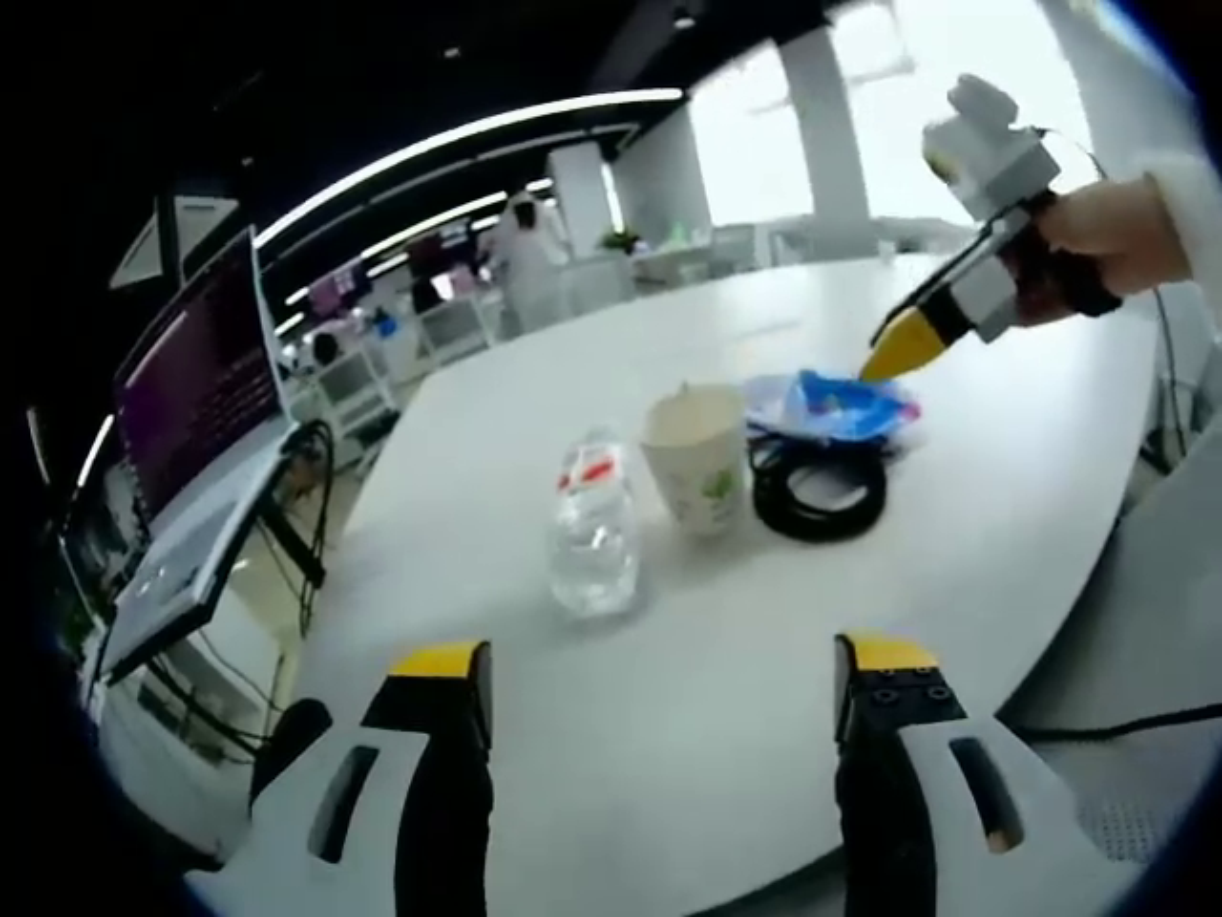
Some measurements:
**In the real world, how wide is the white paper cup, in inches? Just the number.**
2.3

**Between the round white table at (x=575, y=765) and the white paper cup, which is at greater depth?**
white paper cup

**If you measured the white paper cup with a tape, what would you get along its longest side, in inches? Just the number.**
4.0

